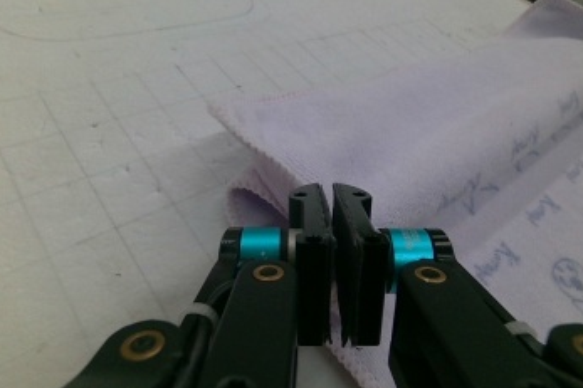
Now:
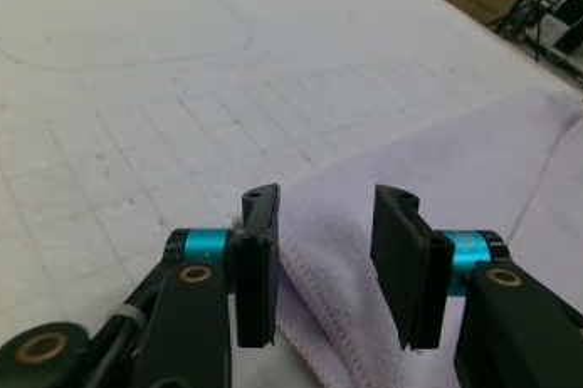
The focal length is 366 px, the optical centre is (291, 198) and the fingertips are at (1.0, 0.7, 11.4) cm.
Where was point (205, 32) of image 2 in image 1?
[204, 0]
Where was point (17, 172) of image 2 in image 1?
[10, 141]
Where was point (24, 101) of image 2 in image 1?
[17, 72]
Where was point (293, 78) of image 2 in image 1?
[296, 42]
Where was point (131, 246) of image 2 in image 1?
[128, 212]
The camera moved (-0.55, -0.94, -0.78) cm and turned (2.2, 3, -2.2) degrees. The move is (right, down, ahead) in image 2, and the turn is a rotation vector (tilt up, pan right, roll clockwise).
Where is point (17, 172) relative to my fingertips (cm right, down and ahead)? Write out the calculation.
Match in image 1: (10, 141)
Lens distortion: small
With the camera's turn undone = (10, 141) rotated by (-2.2, -3, 2.2) degrees = (-18, 142)
Parallax in x = -18 - 17 = -35 px
Pixels from centre = -18 - 291 = -309 px
Depth = (focal length * move right - pixels from centre * move ahead) / parallax = (366 * (-0.55) - (-309) * (-0.78)) / (-35) = (-201.3 - 241.02) / (-35) = -442.32 / (-35) = 12.6 cm
Right of the camera = (x - centre x) * depth / focal length = (17 - 291) * 12.6 / 366 = -9.4 cm
Down from the camera = (y - centre y) * depth / focal length = (172 - 198) * 12.6 / 366 = -0.9 cm
From the fingertips = (right, down, depth) - fingertips = (-9.4, -0.9, 12.6) - (1.0, 0.7, 11.4) = (-10.4, -1.6, 1.2) cm
Between the fingers? no
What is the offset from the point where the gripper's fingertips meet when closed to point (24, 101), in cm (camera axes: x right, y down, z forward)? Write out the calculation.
Match in image 1: (17, 72)
Lens distortion: small
With the camera's turn undone = (17, 72) rotated by (-2.2, -3, 2.2) degrees = (-5, 72)
Parallax in x = -5 - 24 = -29 px
Pixels from centre = -5 - 291 = -296 px
Depth = (focal length * move right - pixels from centre * move ahead) / parallax = (366 * (-0.55) - (-296) * (-0.78)) / (-29) = (-201.3 - 230.88) / (-29) = -432.18 / (-29) = 14.9 cm
Right of the camera = (x - centre x) * depth / focal length = (24 - 291) * 14.9 / 366 = -10.9 cm
Down from the camera = (y - centre y) * depth / focal length = (101 - 198) * 14.9 / 366 = -3.9 cm
From the fingertips = (right, down, depth) - fingertips = (-10.9, -3.9, 14.9) - (1.0, 0.7, 11.4) = (-11.9, -4.6, 3.5) cm
Between the fingers? no
